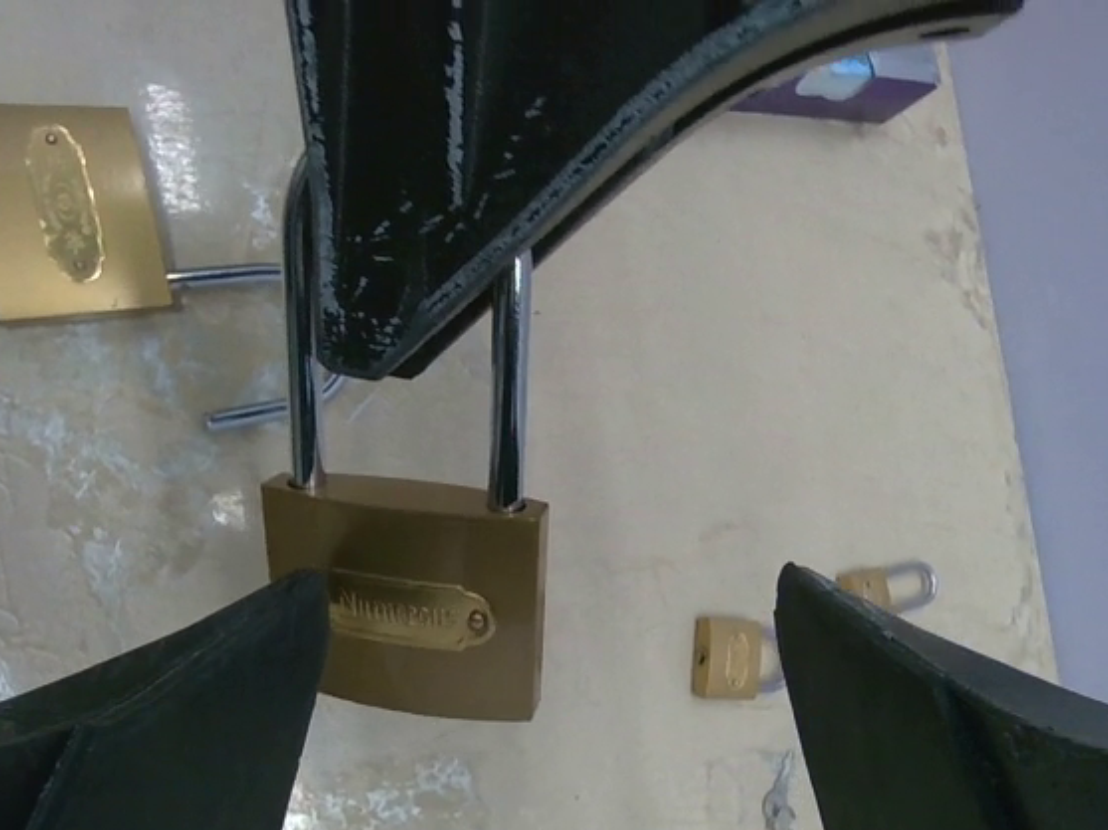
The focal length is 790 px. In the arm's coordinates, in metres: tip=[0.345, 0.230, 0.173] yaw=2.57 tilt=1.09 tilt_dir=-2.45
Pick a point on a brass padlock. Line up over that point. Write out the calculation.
Brass padlock: pixel (434, 566)
Spot straight below the gripper: (547, 583)
Gap right in the image ≈ -0.020 m
Gap up in the image ≈ 0.003 m
Image right, in the arm's axes = (cos(yaw), sin(yaw)) = (cos(2.57), sin(2.57)) = (-0.841, 0.541)
Image up, in the arm's axes = (-sin(yaw), cos(yaw)) = (-0.541, -0.841)
Move = gap right × image right + gap up × image up = -0.020 × (-0.841, 0.541) + 0.003 × (-0.541, -0.841) = (0.015, -0.013) m
Goal = tip + move = (0.345, 0.230) + (0.015, -0.013) = (0.360, 0.217) m
Distance to move = √(0.015² + (-0.013)²) = 0.01985 m
Lined up to begin with (within 0.02 m)? 0.01985 < 0.02, so yes
